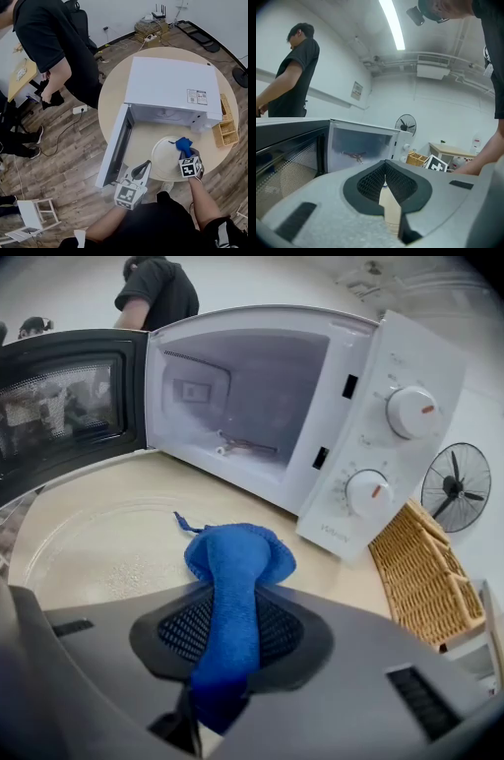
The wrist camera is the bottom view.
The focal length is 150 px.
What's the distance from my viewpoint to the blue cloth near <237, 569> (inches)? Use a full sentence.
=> Relative to the camera, the blue cloth near <237, 569> sits at a depth of 3.8 inches.
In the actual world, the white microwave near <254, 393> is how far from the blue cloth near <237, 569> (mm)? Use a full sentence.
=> Taking depth into account, the white microwave near <254, 393> and the blue cloth near <237, 569> are 450 millimetres apart.
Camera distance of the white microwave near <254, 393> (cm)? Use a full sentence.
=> In this image, the depth of the white microwave near <254, 393> is roughly 36.1 centimetres.
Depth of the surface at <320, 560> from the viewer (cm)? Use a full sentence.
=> The surface at <320, 560> is at a depth of 18.2 centimetres.
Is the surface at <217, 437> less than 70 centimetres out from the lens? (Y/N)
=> Y.
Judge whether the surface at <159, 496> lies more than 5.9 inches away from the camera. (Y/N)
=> Y.
